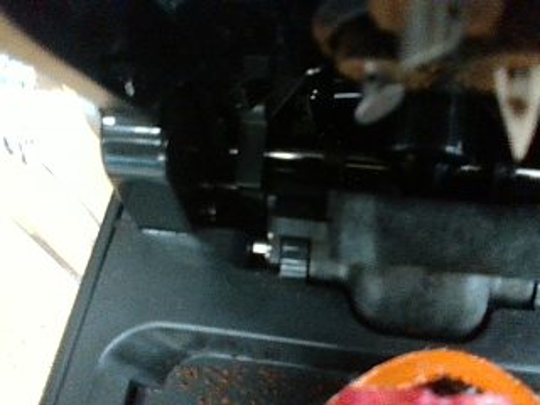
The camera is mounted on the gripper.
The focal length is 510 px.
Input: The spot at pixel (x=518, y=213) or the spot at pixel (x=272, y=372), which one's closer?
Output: the spot at pixel (x=518, y=213)
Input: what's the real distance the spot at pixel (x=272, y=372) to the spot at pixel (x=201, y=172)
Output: 39 millimetres
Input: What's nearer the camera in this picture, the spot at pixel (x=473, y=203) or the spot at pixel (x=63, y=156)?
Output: the spot at pixel (x=473, y=203)
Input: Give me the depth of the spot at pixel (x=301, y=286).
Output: 92 millimetres
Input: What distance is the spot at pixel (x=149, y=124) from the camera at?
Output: 80 millimetres
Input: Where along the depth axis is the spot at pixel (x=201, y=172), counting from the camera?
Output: 98 millimetres
